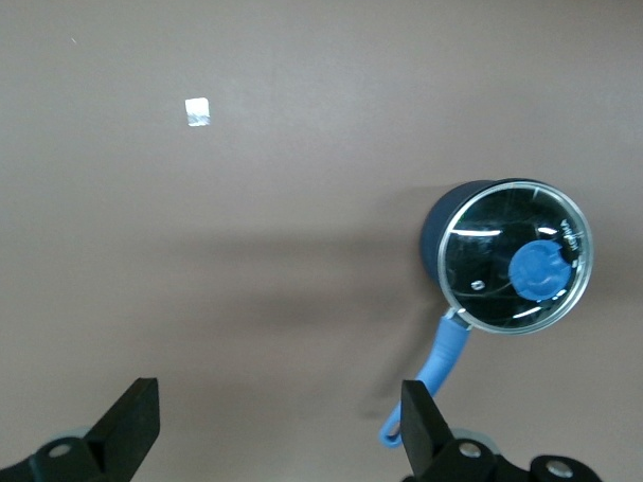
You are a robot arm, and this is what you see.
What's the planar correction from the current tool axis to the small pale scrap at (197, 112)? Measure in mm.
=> left 121 mm; up 176 mm
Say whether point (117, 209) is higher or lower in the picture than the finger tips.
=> higher
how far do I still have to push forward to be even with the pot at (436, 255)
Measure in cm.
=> 28.5 cm
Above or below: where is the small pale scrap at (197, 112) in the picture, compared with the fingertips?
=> above
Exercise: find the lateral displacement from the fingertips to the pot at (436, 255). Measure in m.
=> right 0.151 m
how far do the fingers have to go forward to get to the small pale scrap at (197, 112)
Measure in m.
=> 0.342 m
